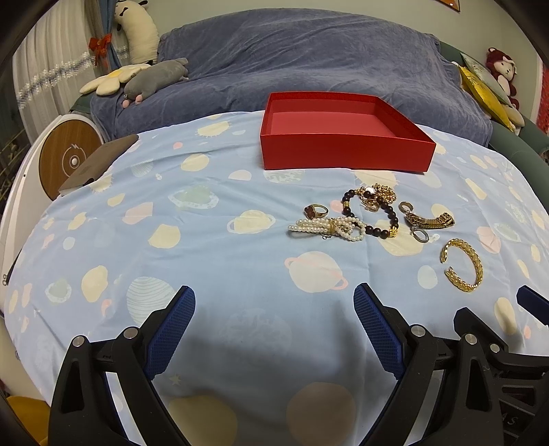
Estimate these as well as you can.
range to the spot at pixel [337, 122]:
36.8 cm
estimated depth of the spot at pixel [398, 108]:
69.2 cm
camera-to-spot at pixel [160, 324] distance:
7.4 cm
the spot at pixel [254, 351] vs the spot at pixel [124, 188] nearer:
the spot at pixel [254, 351]
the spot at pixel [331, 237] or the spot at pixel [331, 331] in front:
the spot at pixel [331, 331]
